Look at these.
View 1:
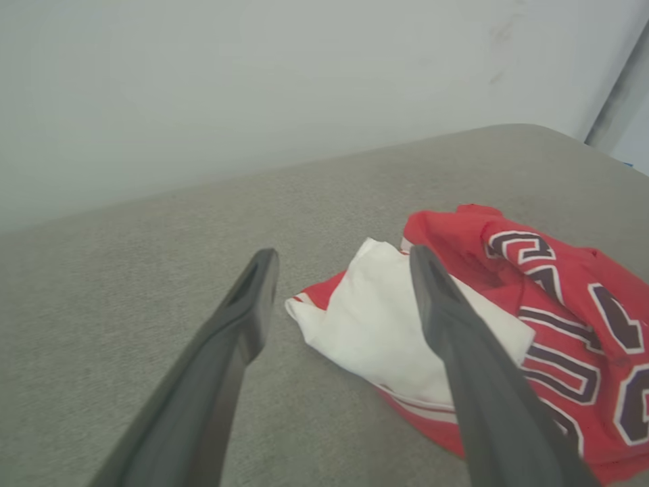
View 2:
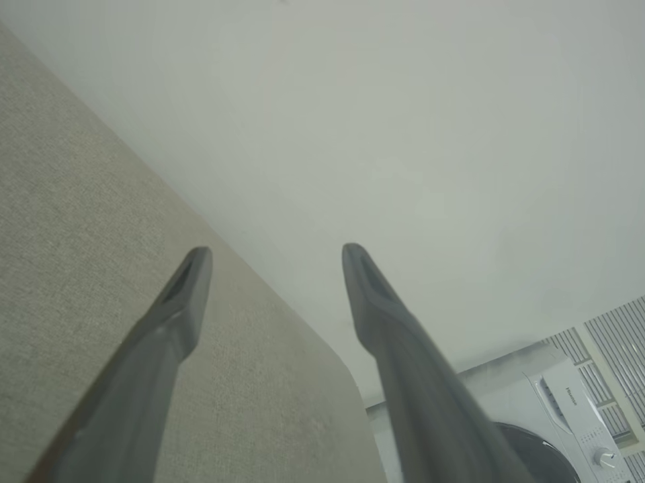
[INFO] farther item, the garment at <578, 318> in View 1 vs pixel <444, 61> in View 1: pixel <444, 61> in View 1
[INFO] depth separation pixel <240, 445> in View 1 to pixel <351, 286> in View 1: 4 cm
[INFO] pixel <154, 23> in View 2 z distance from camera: 44 cm
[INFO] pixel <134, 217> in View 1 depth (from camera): 36 cm
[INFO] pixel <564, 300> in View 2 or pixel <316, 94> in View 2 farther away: pixel <564, 300> in View 2
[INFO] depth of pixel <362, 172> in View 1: 42 cm
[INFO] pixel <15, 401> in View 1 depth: 22 cm
